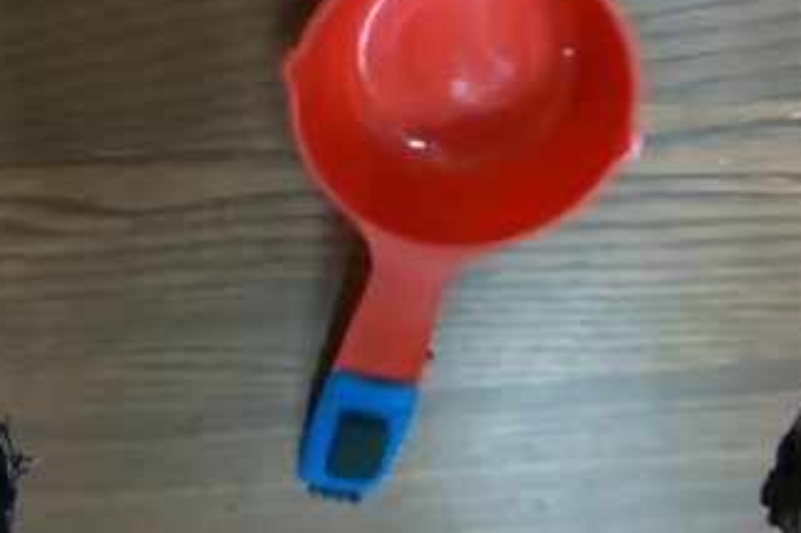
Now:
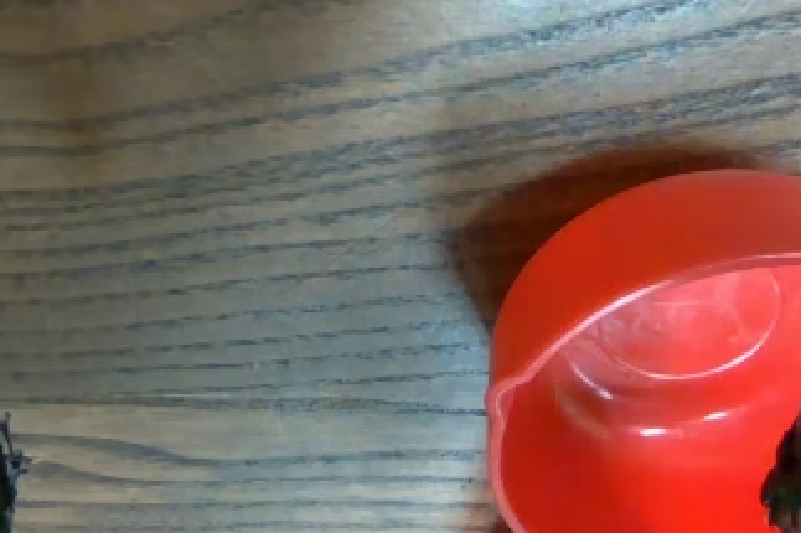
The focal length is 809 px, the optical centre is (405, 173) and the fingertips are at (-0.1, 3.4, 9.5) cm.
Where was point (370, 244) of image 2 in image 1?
[228, 20]
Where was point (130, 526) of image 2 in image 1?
[72, 273]
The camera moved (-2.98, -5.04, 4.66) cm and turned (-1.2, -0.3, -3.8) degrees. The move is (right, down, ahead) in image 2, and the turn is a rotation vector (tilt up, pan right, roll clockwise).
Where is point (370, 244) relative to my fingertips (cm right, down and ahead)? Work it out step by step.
In image 1: (228, 20)
Lens distortion: small
Corrected for the turn = (228, 20) rotated by (1.2, 0.3, 3.8) degrees = (243, -9)
Parallax in y = -9 − 244 = -253 px
Pixels from centre = -9 − 173 = -182 px
Depth = (focal length × move down − pixels from centre × move ahead) / parallax = (809 × (-5.04) − (-182) × 4.66) / (-253) = (-4077.36 − (-848.12)) / (-253) = -3229.24 / (-253) = 12.8 cm
Right of the camera = (x − centre x) × depth / focal length = (370 − 405) × 12.8 / 809 = -0.6 cm
Down from the camera = (y − centre y) × depth / focal length = (244 − 173) × 12.8 / 809 = 1.1 cm
Offset = (right, down, depth) − fingertips = (-0.6, 1.1, 12.8) − (-0.1, 3.4, 9.5) = (-0.5, -2.3, 3.3) cm
Between the fingers? no
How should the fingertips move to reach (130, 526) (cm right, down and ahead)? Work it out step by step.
In image 1: (72, 273)
Lens distortion: small
Corrected for the turn = (72, 273) rotated by (1.2, 0.3, 3.8) degrees = (72, 234)
Parallax in y = 234 − 526 = -292 px
Pixels from centre = 234 − 173 = 61 px
Depth = (focal length × move down − pixels from centre × move ahead) / parallax = (809 × (-5.04) − 61 × 4.66) / (-292) = (-4077.36 − 284.26) / (-292) = -4361.62 / (-292) = 14.9 cm
Right of the camera = (x − centre x) × depth / focal length = (130 − 405) × 14.9 / 809 = -5.1 cm
Down from the camera = (y − centre y) × depth / focal length = (526 − 173) × 14.9 / 809 = 6.5 cm
Offset = (right, down, depth) − fingertips = (-5.1, 6.5, 14.9) − (-0.1, 3.4, 9.5) = (-5.0, 3.1, 5.4) cm
Between the fingers? no
